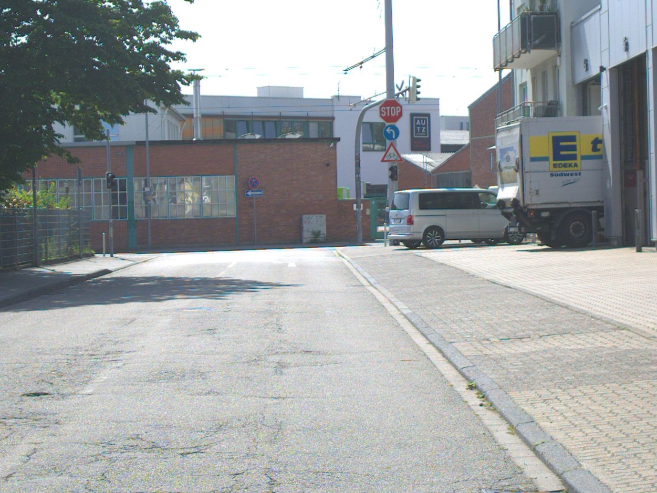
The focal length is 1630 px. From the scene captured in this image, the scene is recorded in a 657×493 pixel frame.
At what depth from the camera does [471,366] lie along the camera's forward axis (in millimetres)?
15657

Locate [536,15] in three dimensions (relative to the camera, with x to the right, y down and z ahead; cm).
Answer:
(636, -702, 5013)

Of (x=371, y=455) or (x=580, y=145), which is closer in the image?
(x=371, y=455)

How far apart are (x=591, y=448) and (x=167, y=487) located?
9.07 ft

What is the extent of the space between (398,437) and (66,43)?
24.5 m

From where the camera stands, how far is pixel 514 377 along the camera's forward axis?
47.6 feet

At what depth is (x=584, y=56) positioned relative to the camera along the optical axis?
49389 millimetres

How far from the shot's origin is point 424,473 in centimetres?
965

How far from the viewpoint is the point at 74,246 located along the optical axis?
49691 mm

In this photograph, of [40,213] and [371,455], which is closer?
[371,455]

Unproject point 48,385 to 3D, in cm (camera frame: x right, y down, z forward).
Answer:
(-248, 122, 1445)

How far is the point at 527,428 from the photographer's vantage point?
11.4 meters

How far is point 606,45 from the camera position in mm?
46347

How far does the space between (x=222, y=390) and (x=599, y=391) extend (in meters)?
3.20

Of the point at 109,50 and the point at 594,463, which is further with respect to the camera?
the point at 109,50

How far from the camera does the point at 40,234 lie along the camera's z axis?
43502mm

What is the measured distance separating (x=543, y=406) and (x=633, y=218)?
31.9 m

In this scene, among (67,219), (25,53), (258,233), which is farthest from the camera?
(258,233)

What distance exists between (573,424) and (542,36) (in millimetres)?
39558

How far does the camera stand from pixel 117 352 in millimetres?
17671

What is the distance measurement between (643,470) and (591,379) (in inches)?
175

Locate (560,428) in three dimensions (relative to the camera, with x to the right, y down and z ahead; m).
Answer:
(1.60, 1.24, 11.28)

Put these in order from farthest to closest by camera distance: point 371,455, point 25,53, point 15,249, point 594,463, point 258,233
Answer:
1. point 258,233
2. point 15,249
3. point 25,53
4. point 371,455
5. point 594,463
